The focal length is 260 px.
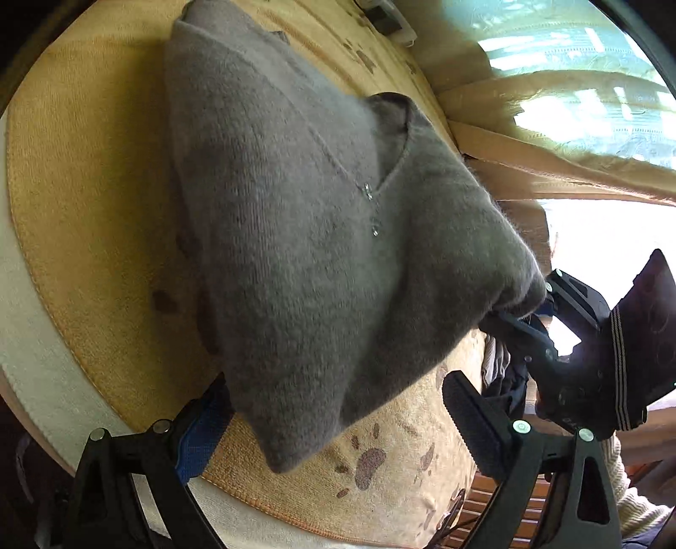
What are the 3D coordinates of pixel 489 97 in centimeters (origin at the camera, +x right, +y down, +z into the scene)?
(28.7, -38.8, 33.0)

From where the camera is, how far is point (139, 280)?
8.3 cm

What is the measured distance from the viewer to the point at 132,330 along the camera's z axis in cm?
7.9

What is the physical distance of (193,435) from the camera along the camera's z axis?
0.213ft

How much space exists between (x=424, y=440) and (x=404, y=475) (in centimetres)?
4.6

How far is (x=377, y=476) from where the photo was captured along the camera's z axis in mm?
183

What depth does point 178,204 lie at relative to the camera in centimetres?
9.5

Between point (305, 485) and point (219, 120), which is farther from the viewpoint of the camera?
point (305, 485)

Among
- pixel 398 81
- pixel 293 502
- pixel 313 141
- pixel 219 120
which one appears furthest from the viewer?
pixel 398 81

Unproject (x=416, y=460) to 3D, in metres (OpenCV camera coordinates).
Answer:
(0.081, 0.175, 0.233)

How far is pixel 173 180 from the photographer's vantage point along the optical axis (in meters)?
0.093

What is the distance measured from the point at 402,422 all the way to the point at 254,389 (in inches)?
7.12

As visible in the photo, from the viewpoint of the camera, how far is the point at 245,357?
0.073 metres

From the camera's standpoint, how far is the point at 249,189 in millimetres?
71

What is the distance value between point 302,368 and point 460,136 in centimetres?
54.5

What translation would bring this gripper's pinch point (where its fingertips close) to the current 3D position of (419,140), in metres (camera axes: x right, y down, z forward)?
(0.063, -0.161, 0.046)

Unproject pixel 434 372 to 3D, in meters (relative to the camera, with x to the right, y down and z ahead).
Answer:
(0.102, 0.081, 0.264)

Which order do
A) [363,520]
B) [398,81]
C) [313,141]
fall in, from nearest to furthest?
[313,141] → [363,520] → [398,81]

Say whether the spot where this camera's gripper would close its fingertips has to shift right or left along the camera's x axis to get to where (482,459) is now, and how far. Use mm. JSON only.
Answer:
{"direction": "right", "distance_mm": 48}

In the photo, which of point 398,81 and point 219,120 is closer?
point 219,120

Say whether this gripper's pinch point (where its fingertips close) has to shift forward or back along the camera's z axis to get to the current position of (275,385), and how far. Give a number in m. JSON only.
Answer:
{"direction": "back", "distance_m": 0.054}

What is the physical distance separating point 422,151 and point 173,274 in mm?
184

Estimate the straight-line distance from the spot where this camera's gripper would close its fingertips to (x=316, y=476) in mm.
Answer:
83

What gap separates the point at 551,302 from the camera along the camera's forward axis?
0.455 ft

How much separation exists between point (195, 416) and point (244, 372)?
1.01 inches

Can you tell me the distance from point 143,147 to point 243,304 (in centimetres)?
9.6

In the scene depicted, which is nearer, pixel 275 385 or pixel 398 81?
pixel 275 385
